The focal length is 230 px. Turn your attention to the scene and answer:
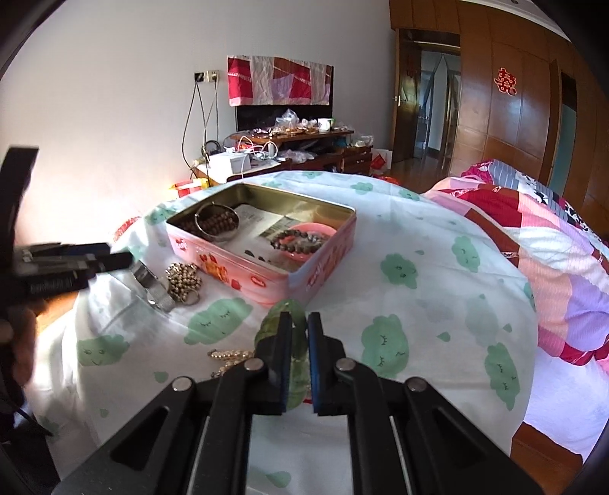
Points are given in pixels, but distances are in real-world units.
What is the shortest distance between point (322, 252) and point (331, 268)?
42mm

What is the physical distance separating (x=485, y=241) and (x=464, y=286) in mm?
139

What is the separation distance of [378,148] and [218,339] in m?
3.04

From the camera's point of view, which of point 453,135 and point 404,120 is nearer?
point 453,135

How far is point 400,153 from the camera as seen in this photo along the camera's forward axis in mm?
2972

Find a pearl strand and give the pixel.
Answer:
[230, 356]

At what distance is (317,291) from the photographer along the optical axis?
23.0cm

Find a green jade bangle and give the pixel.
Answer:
(282, 308)

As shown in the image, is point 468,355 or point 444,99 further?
point 444,99

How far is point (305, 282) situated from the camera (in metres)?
0.20

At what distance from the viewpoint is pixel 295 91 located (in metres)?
1.39

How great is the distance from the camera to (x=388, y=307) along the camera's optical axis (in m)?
0.21

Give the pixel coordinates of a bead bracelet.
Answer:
(301, 244)

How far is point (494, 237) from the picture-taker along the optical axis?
380mm

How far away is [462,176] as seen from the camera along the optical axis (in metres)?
1.11

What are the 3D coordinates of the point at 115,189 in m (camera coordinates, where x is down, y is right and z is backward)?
(-0.438, -1.139, -1.090)

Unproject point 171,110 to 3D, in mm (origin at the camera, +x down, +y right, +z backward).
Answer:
(-929, -785, -1075)

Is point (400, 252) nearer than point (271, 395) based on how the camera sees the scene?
No

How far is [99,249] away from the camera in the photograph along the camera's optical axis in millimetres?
183

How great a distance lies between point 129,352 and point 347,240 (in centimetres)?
25.6
